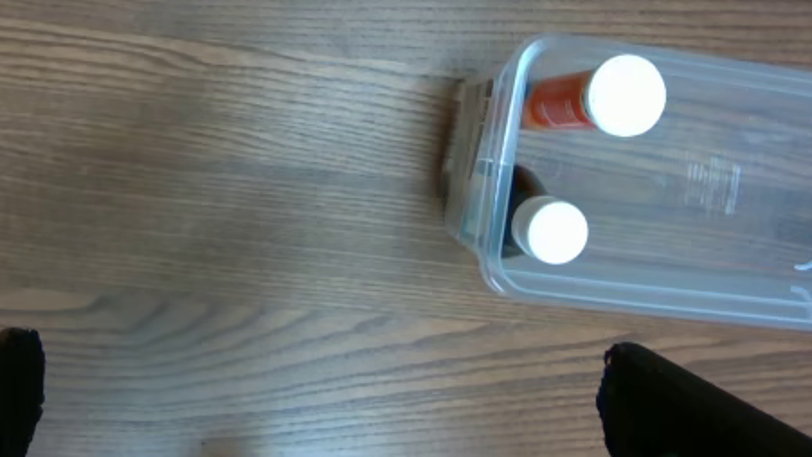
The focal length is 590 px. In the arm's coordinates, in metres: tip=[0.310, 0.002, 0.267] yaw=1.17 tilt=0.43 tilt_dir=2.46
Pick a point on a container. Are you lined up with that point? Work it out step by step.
Container: at (735, 202)
Going straight down, the gripper lands at: (261, 191)
Error right in the picture ≈ 0.333 m
Error up in the picture ≈ -0.009 m
Picture right, in the arm's axes = (cos(yaw), sin(yaw)) = (cos(1.17), sin(1.17)) = (0.390, 0.921)
Picture up, in the arm's axes = (-sin(yaw), cos(yaw)) = (-0.921, 0.390)
Move = error right × picture right + error up × picture up = 0.333 × (0.390, 0.921) + (-0.009) × (-0.921, 0.390) = (0.138, 0.303) m
Target = tip + move = (0.310, 0.002) + (0.138, 0.303) = (0.448, 0.305) m
Length of the move = √(0.138² + 0.303²) = 0.333 m
Lined up (within 0.02 m)? 0.333 ≥ 0.02, so no
